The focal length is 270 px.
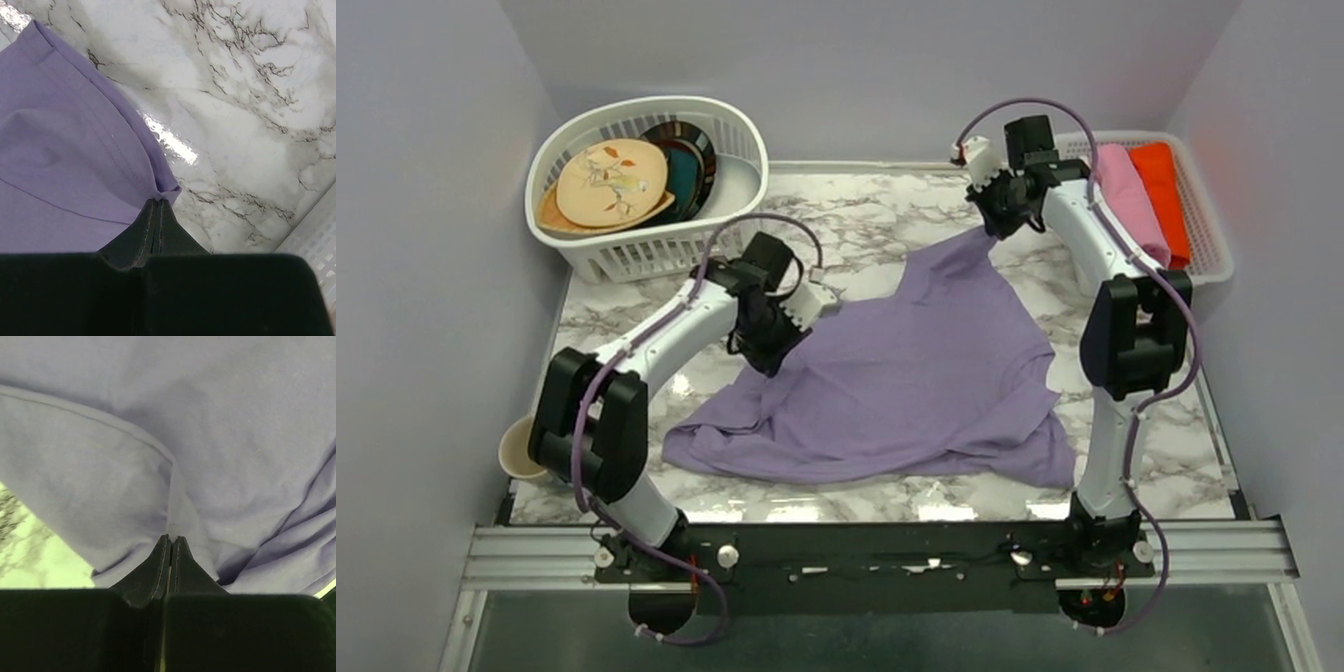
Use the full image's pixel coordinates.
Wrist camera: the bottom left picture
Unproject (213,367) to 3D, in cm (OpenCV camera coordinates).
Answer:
(2.6, -7.9, 15.6)

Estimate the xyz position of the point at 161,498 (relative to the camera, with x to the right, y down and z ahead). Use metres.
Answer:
(-0.004, -0.004, 0.196)

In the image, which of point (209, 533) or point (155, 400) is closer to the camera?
point (155, 400)

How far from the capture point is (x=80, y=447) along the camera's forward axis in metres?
0.176

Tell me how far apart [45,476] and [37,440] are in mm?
24

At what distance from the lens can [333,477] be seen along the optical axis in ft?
0.617

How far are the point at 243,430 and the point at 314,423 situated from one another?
47 millimetres

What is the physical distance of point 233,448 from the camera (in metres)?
0.183

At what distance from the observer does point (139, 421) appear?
0.171m

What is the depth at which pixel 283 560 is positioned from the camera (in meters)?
0.221

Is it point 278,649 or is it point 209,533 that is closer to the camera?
point 278,649

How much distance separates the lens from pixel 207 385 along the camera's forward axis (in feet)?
0.530

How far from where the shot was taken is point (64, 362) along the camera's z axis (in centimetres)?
15.3

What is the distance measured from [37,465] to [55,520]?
1.61 inches

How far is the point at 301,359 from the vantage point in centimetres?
15.6

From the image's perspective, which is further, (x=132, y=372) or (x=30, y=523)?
(x=30, y=523)

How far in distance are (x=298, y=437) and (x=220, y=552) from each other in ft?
0.351
